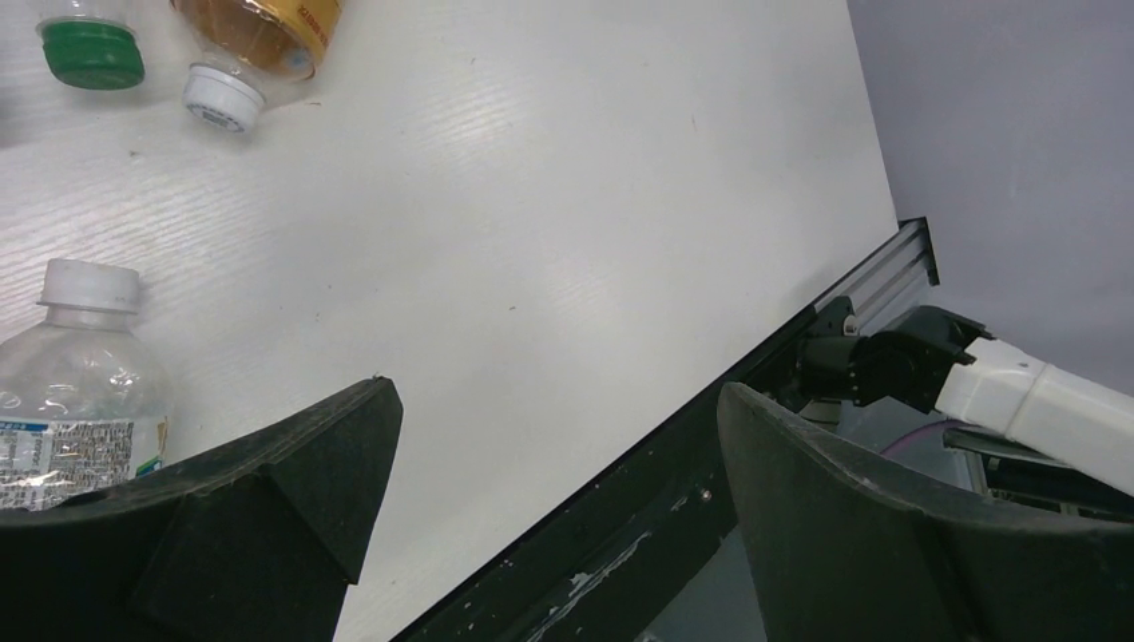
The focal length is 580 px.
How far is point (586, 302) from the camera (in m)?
0.433
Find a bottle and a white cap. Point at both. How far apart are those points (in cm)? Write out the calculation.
Bottle: at (84, 384), depth ≈ 22.2 cm
White cap: at (88, 286), depth ≈ 23.1 cm
Gap across the image ≈ 3.9 cm
Depth gap = 23.1 − 22.2 = 0.9 cm
Distance = √(gap across the image² + depth gap²) = √(3.9² + 0.9²) = 4.0 cm
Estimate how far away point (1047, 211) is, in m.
0.647
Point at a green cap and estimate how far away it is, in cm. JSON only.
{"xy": [92, 52], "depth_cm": 23.5}
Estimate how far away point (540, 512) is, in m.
0.412
